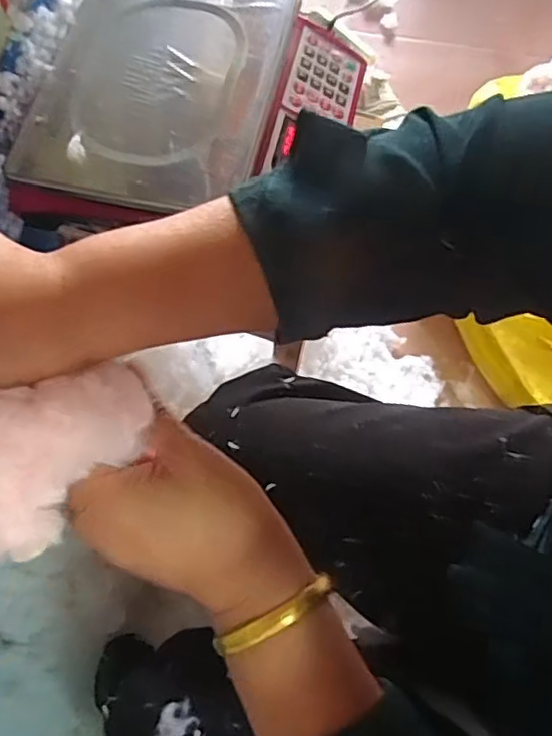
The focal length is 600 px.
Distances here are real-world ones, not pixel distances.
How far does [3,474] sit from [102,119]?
1.445ft

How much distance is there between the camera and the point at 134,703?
427 millimetres

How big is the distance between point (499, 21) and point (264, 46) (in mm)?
1077

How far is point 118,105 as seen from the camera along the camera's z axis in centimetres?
57.3

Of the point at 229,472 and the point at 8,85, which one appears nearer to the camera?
the point at 229,472

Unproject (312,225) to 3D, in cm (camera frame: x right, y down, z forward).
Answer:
(1.5, -6.3, 26.8)

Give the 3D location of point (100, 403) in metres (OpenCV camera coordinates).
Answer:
(-0.074, 0.015, 0.244)

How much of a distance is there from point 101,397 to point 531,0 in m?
1.643

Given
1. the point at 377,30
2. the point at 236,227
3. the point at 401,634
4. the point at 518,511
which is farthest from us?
the point at 377,30

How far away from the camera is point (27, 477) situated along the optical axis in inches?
9.03

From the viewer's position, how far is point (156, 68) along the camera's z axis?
0.594 m

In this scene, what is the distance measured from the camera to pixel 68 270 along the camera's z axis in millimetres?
241

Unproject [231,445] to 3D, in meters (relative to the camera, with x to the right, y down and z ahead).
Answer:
(-0.035, 0.057, 0.439)

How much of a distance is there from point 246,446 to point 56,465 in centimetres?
21.7

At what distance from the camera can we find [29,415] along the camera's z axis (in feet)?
0.766

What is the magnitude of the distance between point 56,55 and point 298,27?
256 millimetres

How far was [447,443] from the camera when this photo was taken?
0.449 m

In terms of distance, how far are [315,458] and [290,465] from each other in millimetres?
19

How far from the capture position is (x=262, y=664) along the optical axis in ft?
0.858

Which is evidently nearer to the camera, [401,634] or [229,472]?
[229,472]

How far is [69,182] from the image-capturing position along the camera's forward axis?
54.0 centimetres

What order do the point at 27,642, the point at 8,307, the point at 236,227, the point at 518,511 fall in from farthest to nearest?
the point at 27,642 → the point at 518,511 → the point at 236,227 → the point at 8,307

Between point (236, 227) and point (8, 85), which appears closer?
point (236, 227)
